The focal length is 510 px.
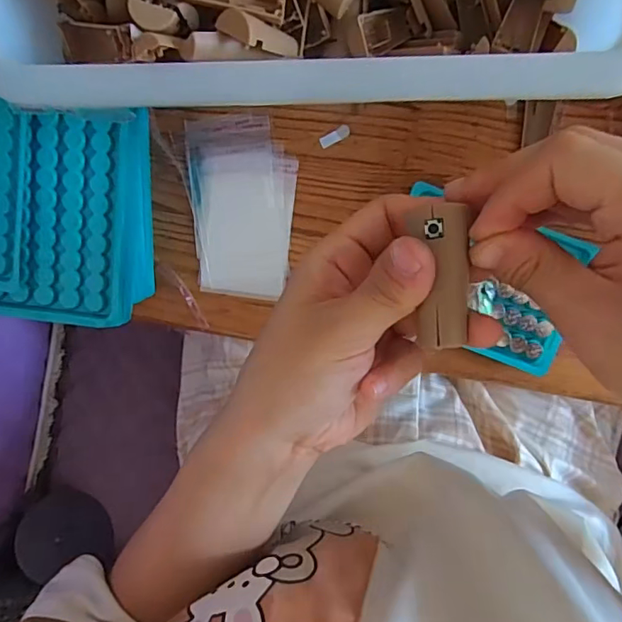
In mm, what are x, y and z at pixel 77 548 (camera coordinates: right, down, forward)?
(-217, 221, 471)

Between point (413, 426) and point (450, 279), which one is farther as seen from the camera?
point (413, 426)

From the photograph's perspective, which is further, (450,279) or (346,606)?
(346,606)

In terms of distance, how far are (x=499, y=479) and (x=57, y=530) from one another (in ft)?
1.290

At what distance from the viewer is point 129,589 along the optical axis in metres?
0.275

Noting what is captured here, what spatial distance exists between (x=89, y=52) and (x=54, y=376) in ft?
1.058

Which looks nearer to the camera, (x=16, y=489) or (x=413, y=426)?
(x=413, y=426)

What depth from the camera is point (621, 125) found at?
33.6 cm

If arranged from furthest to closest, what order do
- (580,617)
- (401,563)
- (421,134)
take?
(421,134)
(401,563)
(580,617)

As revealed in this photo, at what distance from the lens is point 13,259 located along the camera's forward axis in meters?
0.293

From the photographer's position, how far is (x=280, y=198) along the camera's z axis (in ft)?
1.170

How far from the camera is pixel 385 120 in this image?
13.59 inches

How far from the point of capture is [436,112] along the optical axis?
0.342 meters

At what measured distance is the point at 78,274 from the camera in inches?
11.84

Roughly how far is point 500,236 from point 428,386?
9.31 inches

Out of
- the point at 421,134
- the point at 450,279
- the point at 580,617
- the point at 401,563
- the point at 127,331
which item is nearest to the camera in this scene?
the point at 450,279

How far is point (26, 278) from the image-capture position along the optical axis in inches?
11.82

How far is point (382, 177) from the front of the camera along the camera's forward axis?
1.164ft

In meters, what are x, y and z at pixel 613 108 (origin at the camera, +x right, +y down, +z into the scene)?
(0.201, -0.135, 0.336)

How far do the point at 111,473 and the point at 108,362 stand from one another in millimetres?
110

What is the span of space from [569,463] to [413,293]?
0.945ft

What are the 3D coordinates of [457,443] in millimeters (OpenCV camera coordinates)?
(103, 94, 356)

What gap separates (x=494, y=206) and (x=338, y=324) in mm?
64
